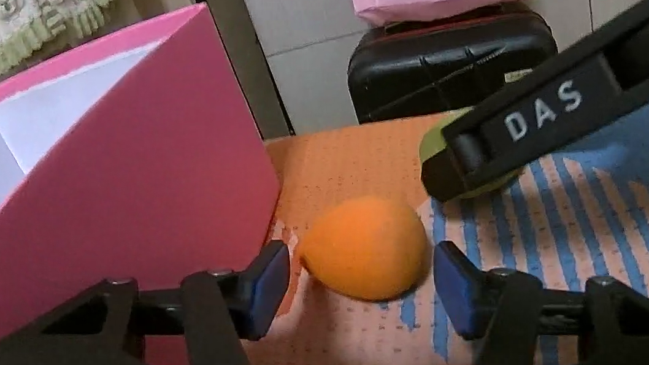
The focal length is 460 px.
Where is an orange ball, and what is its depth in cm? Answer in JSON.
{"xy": [367, 248], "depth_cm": 15.7}
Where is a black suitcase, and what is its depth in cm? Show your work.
Location: (418, 68)
Endpoints: (347, 81), (555, 43)
Size in pixels = sqrt((555 - 347)**2 + (81 - 43)**2) = 211 px
True size ~ 34.0 cm
Depth = focal length * true size / size in pixels = 460 * 34.0 / 211 = 74.1 cm
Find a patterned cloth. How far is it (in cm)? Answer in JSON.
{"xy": [636, 203], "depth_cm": 16.9}
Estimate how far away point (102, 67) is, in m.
0.22
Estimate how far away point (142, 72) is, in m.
0.14
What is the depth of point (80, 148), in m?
0.11
